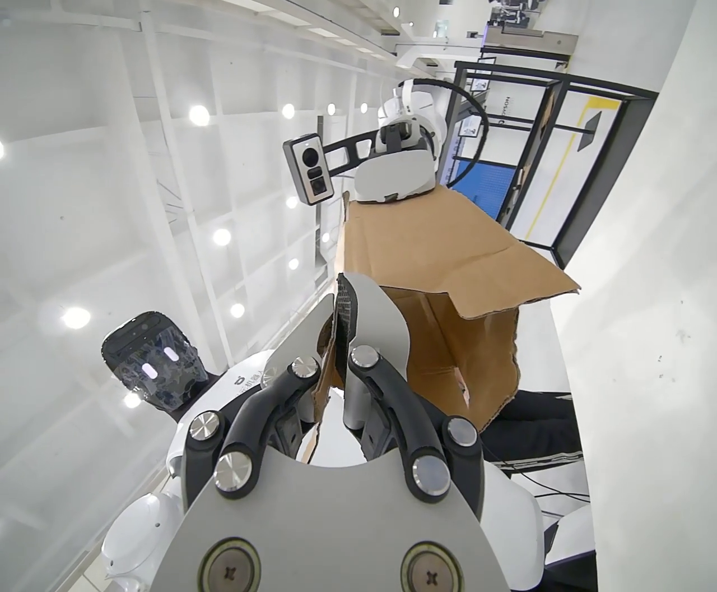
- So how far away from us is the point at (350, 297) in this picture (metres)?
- It's roughly 0.110 metres from the lens.
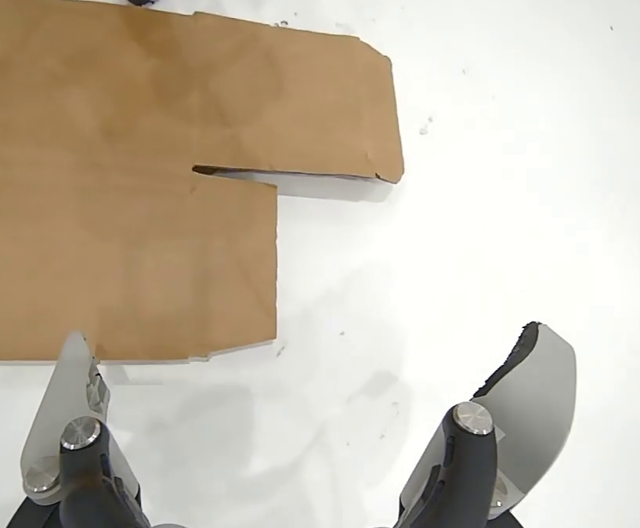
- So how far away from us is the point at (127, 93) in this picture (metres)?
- It's roughly 0.165 metres from the lens.
